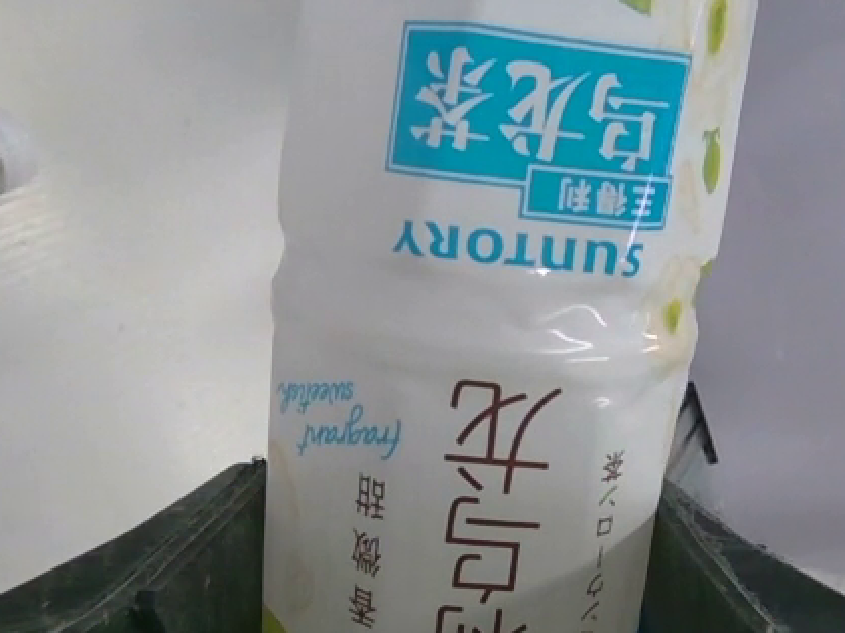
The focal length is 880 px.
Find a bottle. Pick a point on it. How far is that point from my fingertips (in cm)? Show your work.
Where the fingertips would meet: pixel (453, 482), depth ≈ 14.9 cm
Bottle: pixel (525, 27), depth ≈ 9.3 cm
Forward = object depth - fingertip depth = 9.3 - 14.9 = -5.6 cm
Right of the fingertips ≈ 0.9 cm
Down from the fingertips ≈ -5.4 cm
Total distance = √(forward² + right² + down²) = √((-5.6)² + 0.9² + (-5.4)²) = 7.8 cm
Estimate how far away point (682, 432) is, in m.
0.877
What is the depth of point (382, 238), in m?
0.100
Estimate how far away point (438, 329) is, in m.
0.102
